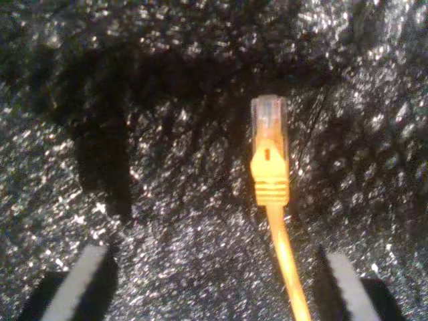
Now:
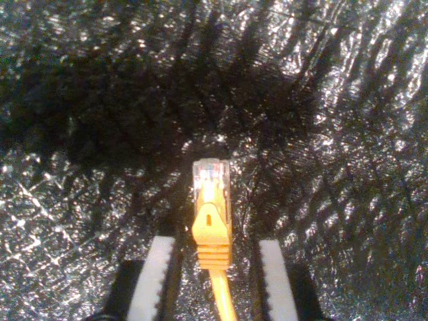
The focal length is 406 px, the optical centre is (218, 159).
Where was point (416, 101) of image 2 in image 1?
out of view
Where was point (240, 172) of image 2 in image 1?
[298, 111]
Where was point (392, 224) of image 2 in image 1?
out of view
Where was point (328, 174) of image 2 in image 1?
[390, 112]
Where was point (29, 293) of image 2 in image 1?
[97, 227]
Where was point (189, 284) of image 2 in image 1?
[246, 224]
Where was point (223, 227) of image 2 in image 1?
[282, 162]
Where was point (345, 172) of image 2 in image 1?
[407, 109]
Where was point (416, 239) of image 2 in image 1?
out of view
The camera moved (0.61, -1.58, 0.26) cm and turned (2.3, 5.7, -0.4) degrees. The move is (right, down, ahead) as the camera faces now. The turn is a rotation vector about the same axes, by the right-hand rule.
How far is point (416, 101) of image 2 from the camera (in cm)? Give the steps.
Same point in image 1: out of view, so can't triangulate
Estimated depth ≈ 14.4 cm
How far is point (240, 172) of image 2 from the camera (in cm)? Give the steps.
Same point in image 1: (298, 111)
Lens distortion: small
Without the rotation = (298, 111) rotated by (-2.3, -5.7, 0.4) degrees = (257, 128)
Parallax in y = 128 − 172 = -44 px
Pixels from centre = 128 − 159 = -31 px
Depth = (focal length × move down − pixels from centre × move ahead) ÷ parallax = (406 × (-1.58) − (-31) × 0.26) ÷ (-44) = (-641.48 − (-8.06)) ÷ (-44) = -633.42 ÷ (-44) = 14.4 cm
